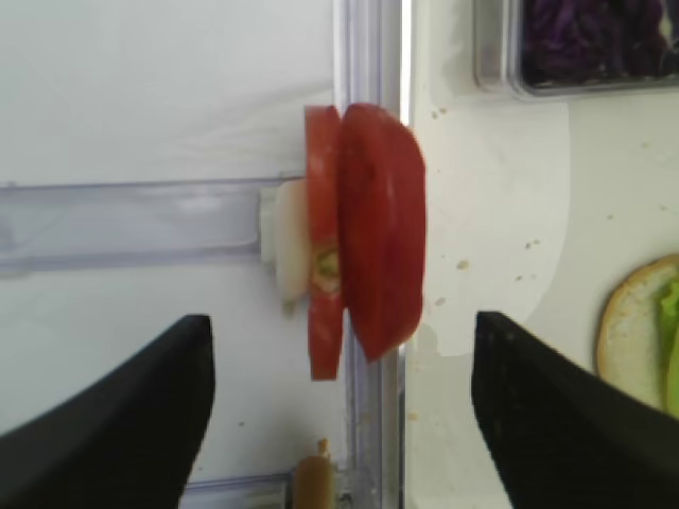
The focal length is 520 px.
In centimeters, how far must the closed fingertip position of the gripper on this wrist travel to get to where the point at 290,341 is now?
11.7

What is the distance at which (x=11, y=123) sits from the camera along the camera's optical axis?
0.205 m

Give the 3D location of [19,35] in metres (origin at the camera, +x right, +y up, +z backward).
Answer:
(-0.123, 0.074, -0.200)

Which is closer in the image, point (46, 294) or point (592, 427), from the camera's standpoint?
point (592, 427)

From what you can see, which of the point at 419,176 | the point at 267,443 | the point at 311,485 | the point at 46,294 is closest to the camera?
the point at 419,176

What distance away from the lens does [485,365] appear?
106 mm

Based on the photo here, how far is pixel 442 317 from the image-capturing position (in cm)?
23.7

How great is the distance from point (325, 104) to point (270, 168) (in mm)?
35

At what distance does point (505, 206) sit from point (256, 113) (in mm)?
115

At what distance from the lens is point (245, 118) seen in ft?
0.700

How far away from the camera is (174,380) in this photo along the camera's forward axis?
0.301 feet

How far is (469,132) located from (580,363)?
4.82 inches

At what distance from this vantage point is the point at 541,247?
234 mm

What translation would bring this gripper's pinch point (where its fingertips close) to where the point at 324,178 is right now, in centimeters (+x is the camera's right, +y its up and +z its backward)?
(-0.6, 4.3, -3.7)

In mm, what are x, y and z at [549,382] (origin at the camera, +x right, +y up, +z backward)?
(33, -25, -84)

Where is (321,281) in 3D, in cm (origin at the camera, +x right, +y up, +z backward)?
(-0.6, -1.7, -16.8)

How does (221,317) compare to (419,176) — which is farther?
(221,317)

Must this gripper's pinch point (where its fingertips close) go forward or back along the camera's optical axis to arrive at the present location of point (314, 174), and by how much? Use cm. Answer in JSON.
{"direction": "forward", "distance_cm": 3.6}

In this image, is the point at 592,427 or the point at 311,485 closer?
the point at 592,427

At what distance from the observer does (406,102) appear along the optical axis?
8.51 inches

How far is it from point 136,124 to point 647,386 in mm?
249

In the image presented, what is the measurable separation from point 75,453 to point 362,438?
0.651 ft

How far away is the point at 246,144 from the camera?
0.215 metres

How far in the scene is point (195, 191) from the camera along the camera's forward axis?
0.712 ft

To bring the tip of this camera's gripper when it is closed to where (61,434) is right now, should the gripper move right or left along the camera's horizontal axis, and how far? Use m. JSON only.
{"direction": "left", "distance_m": 0.039}

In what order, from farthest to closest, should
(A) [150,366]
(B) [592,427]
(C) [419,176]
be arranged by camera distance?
1. (C) [419,176]
2. (A) [150,366]
3. (B) [592,427]

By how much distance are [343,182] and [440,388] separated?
0.127 meters
